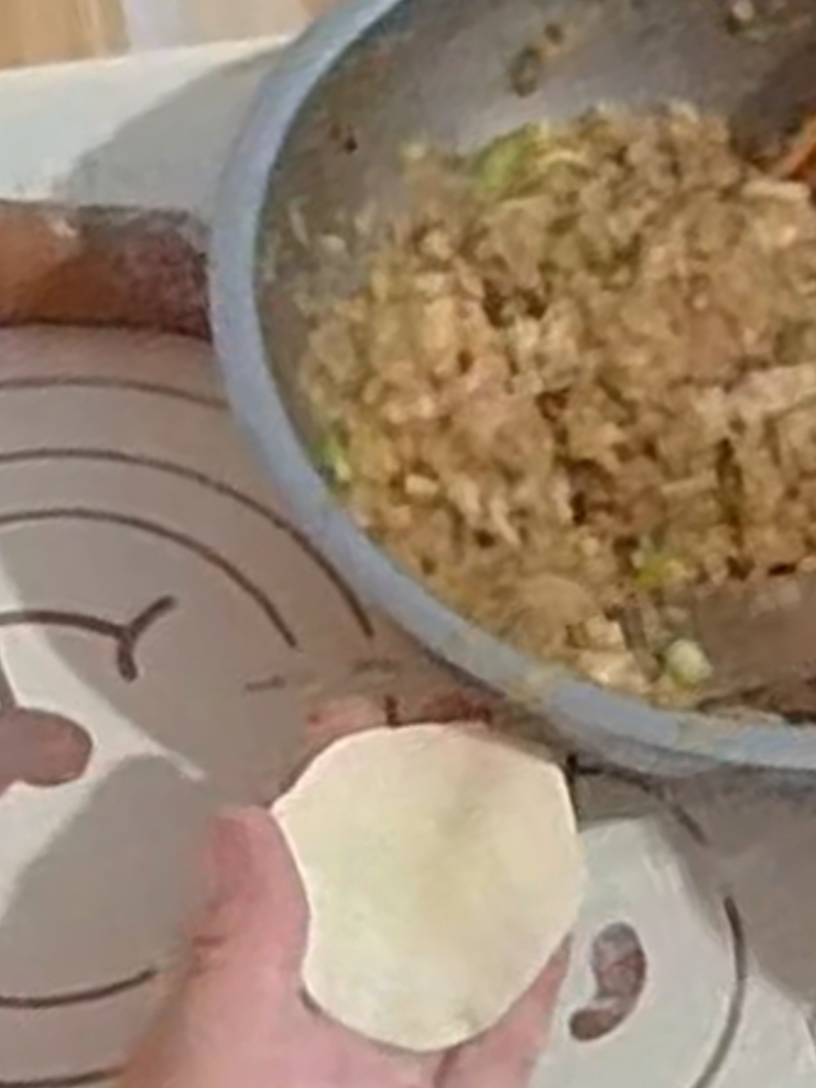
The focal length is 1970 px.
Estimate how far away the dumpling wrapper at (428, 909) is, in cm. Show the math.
Opposite edges: (426, 722), (426, 1056)
True span ≈ 6.2 cm
Apparent span = 1056 - 722 = 334 px
Depth = focal length * true span / apparent span = 1970 * 6.2 / 334 = 36.6 cm
